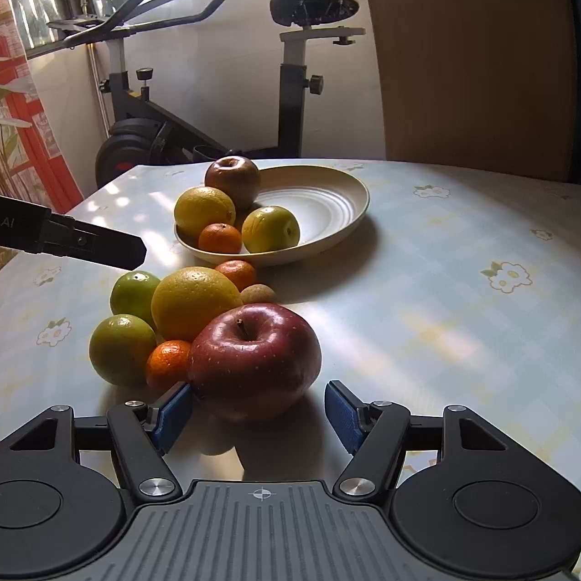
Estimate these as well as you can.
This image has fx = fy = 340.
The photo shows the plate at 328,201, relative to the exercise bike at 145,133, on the right.
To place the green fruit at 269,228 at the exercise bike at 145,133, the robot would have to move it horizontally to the left in the image.
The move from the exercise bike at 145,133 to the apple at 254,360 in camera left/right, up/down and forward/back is 14 in to the right, 23 in down and 32 in back.
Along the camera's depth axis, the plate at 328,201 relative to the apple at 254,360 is farther.
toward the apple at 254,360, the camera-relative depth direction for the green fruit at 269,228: closer
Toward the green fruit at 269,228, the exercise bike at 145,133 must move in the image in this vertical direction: down.
